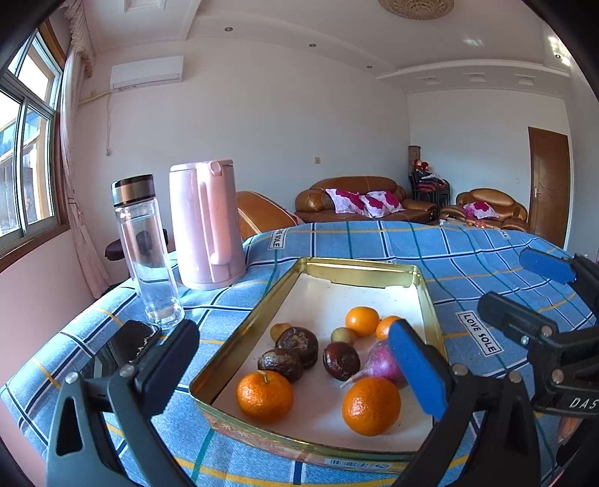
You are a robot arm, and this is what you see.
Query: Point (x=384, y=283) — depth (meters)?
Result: about 0.341 meters
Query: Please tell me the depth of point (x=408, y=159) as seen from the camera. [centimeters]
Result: about 395.3 centimeters
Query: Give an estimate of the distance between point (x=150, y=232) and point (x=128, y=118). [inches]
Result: about 93.4 inches
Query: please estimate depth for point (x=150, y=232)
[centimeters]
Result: about 26.0 centimeters
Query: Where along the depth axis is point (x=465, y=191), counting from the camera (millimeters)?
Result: about 3166 millimeters
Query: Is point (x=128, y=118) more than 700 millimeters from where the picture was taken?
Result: yes
